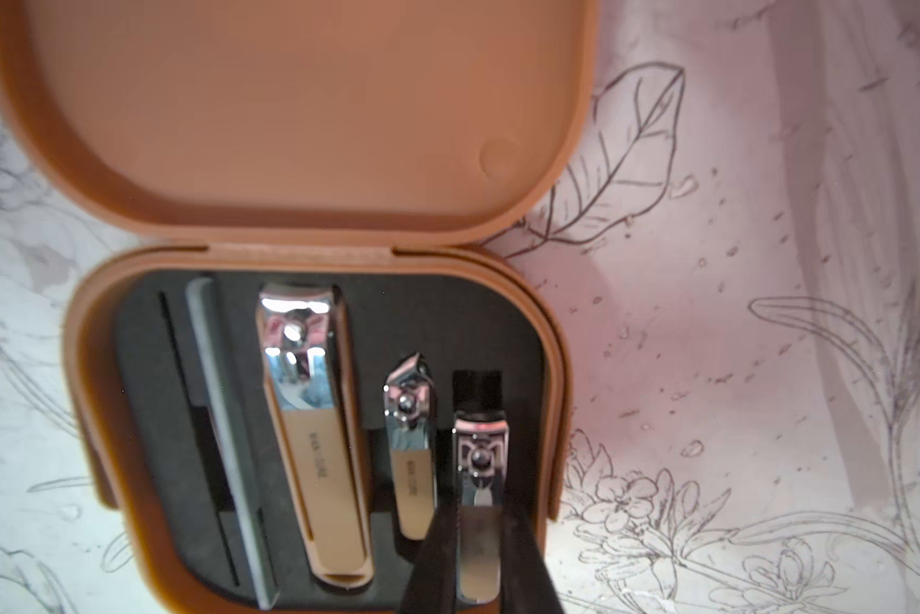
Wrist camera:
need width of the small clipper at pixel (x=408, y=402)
1.1cm

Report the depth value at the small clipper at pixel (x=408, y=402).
8.5cm

